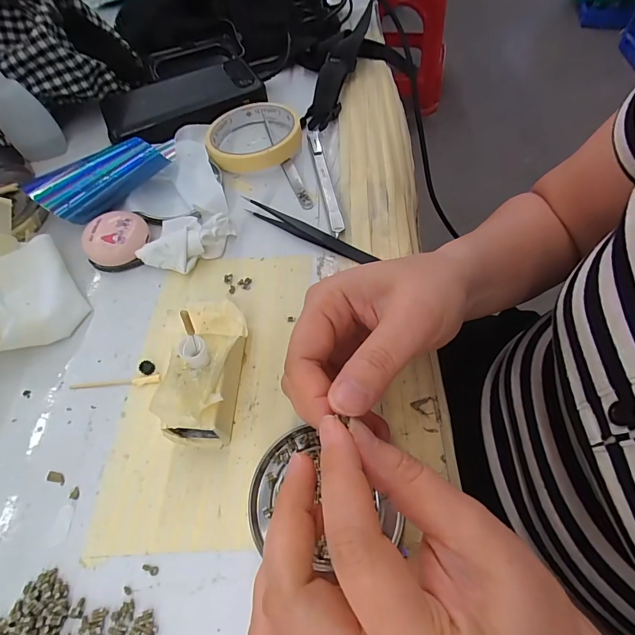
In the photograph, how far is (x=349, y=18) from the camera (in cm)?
46.7

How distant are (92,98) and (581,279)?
1.526 ft

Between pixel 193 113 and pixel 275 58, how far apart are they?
0.15 metres

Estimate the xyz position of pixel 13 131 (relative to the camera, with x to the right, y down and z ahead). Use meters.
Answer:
(-0.281, -0.172, 0.350)

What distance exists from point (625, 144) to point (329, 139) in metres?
0.23

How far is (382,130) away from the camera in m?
0.36

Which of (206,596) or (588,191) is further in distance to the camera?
(588,191)

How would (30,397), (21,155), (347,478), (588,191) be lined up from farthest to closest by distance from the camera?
(21,155) → (588,191) → (30,397) → (347,478)

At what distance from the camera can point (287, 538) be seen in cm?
12.7

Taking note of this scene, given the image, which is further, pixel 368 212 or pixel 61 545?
pixel 368 212

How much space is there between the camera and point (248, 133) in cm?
38.1

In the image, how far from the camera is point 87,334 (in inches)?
10.58

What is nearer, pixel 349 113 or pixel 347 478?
pixel 347 478

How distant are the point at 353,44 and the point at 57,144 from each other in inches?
12.62

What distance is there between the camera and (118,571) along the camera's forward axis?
7.64 inches

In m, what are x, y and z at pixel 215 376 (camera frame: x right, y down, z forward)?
(-0.057, 0.033, 0.211)

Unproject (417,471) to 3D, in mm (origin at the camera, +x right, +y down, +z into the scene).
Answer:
(37, 57, 139)

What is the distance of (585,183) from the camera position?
27.9 cm

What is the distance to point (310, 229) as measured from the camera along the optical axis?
0.967ft

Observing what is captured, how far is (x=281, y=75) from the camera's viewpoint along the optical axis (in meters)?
0.42

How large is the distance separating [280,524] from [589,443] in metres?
0.18

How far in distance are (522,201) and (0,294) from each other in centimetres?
41.2

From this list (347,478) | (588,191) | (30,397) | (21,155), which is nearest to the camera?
(347,478)
